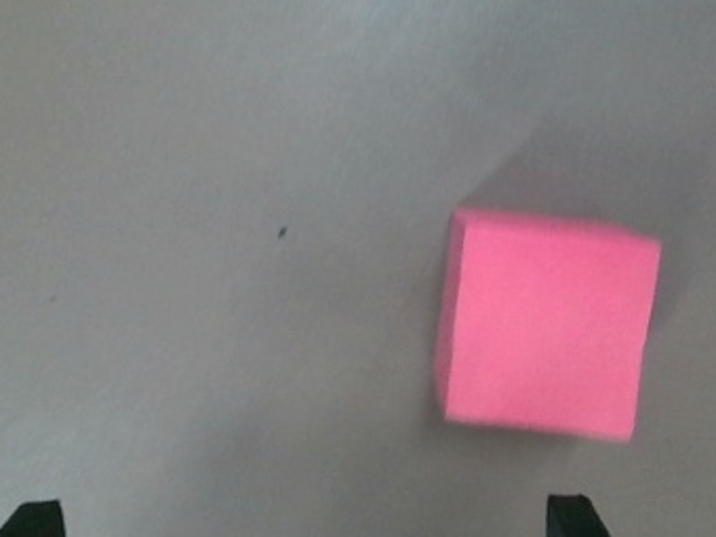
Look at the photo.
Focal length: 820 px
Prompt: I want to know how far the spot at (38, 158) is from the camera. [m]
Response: 0.31 m

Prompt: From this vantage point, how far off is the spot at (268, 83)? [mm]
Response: 299 mm

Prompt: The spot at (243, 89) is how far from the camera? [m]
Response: 0.30 m

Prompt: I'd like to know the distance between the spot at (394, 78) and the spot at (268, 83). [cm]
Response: 5 cm

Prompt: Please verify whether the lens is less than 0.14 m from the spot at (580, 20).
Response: No

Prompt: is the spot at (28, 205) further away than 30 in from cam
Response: No

